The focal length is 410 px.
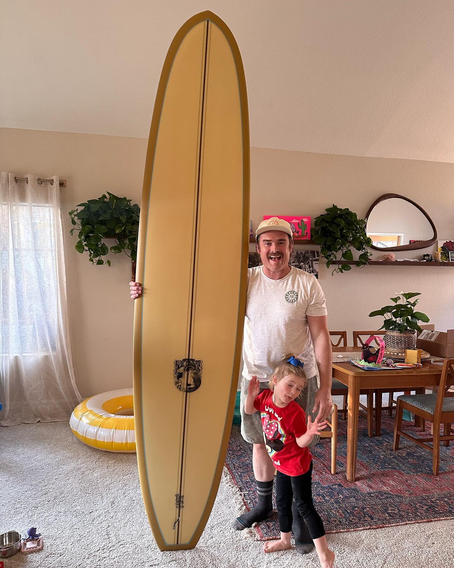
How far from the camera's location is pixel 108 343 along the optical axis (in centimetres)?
367

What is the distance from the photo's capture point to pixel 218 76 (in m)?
1.83

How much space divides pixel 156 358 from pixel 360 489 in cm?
142

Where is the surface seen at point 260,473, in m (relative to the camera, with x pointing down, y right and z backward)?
(0.87, 0.16, -1.89)

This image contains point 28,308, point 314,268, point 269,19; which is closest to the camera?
point 269,19

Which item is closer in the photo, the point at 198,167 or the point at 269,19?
the point at 198,167

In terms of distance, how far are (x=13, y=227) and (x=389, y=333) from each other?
3.00 m

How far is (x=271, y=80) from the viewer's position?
3.31 meters

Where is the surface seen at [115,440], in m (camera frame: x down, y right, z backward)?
(1.02, -0.73, -2.67)

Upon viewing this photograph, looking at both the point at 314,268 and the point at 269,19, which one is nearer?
the point at 269,19

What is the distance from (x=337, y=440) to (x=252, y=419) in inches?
58.7

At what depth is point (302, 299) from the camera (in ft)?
5.64

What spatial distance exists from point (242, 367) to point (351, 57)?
279cm

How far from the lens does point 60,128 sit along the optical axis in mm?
3494

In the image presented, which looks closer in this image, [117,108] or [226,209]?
[226,209]

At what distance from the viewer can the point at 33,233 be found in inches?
134

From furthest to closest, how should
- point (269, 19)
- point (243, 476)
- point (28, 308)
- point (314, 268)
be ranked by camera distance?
point (314, 268), point (28, 308), point (269, 19), point (243, 476)

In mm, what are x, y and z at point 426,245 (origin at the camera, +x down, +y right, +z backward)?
(-409, 2097, -4312)

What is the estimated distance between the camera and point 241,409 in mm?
1849

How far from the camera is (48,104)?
129 inches

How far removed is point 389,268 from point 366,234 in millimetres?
436

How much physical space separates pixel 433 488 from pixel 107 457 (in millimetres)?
1990

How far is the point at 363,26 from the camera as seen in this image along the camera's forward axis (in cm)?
296
